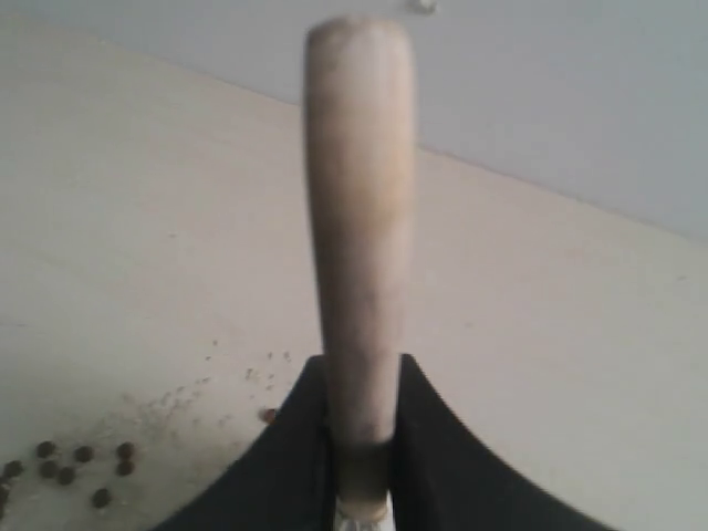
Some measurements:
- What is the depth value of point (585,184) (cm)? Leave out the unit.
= 49.0
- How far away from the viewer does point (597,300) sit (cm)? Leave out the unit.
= 42.8
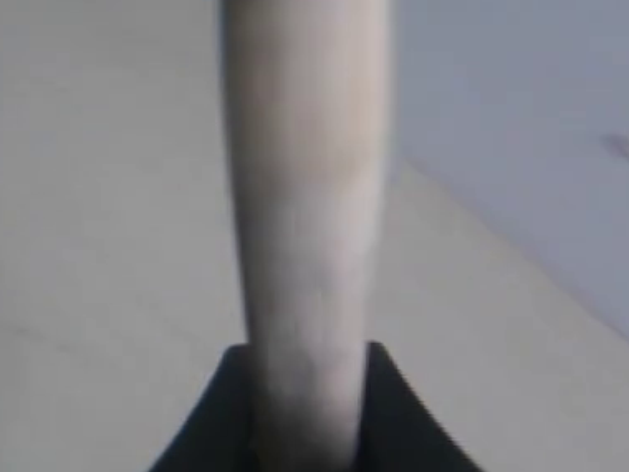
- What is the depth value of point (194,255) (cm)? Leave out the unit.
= 51.4
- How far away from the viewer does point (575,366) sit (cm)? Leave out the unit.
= 58.0
